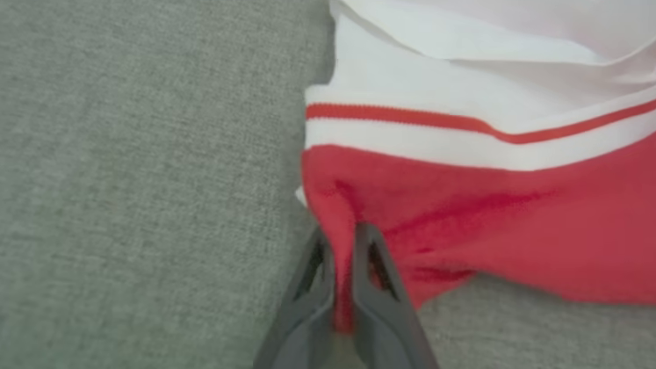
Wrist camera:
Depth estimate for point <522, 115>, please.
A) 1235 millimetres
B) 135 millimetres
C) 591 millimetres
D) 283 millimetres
B)
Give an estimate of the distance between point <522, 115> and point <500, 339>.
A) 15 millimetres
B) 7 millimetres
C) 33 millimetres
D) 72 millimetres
D)
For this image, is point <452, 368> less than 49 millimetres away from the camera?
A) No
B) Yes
A)
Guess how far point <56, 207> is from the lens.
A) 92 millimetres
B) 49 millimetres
A)
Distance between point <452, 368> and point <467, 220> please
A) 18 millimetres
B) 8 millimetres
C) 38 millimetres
C)
